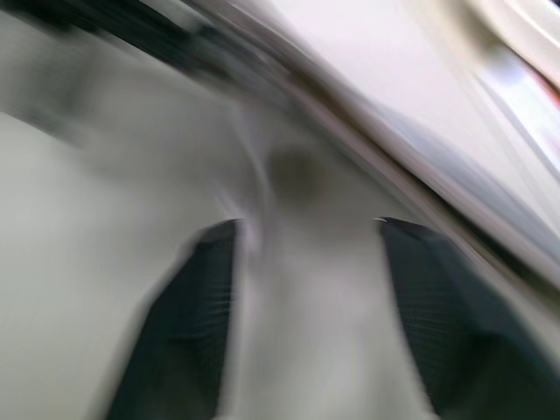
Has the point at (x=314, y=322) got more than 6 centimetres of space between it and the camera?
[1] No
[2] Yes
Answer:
2
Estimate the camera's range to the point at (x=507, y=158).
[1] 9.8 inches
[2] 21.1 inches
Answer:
1
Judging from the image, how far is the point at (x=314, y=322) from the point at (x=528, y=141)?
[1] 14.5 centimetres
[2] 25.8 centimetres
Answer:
2
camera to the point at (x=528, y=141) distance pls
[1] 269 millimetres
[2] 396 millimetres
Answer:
1
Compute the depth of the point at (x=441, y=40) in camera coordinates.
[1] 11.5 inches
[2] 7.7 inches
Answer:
1
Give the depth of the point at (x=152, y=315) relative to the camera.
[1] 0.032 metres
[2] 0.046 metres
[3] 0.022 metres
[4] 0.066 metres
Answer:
4
